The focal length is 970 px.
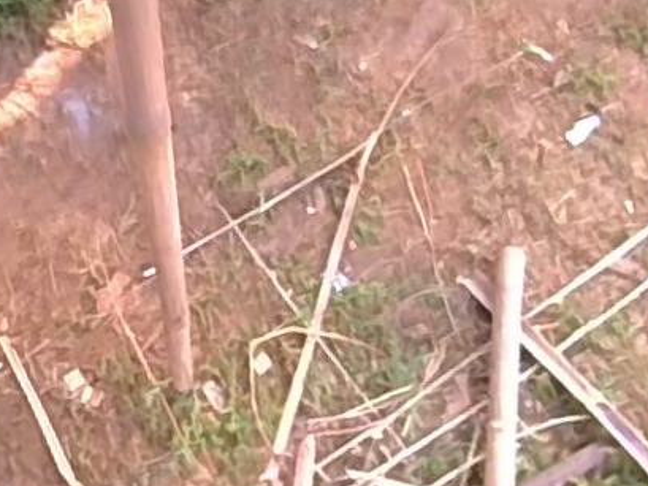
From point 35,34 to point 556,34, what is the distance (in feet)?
3.527

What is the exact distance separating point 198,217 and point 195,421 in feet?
1.201

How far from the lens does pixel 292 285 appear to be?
1714 millimetres

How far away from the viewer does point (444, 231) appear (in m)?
1.790

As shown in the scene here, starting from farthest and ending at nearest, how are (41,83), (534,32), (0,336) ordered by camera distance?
1. (534,32)
2. (41,83)
3. (0,336)

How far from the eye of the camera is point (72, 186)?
176.2 cm

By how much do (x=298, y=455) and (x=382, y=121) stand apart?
2.158 ft

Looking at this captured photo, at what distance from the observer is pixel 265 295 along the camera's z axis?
5.574 feet

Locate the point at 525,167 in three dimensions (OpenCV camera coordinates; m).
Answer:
(0.379, -0.146, 1.870)

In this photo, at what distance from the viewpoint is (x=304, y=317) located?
5.549ft

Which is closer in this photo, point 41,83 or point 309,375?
point 309,375

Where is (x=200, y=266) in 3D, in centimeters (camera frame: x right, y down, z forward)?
(-21.9, 4.1, 169.7)

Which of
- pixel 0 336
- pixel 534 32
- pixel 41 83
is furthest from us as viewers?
pixel 534 32

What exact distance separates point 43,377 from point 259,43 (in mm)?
789

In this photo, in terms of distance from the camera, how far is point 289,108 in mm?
1879

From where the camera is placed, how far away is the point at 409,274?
68.97 inches

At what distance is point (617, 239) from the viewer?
1.813 meters

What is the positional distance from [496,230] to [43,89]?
2.971ft

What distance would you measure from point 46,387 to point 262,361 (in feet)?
1.194

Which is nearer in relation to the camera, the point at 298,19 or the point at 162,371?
the point at 162,371

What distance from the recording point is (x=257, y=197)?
70.22 inches

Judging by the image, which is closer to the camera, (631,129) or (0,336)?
(0,336)

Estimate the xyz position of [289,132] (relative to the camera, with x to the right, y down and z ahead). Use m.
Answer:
(-0.068, -0.214, 1.851)
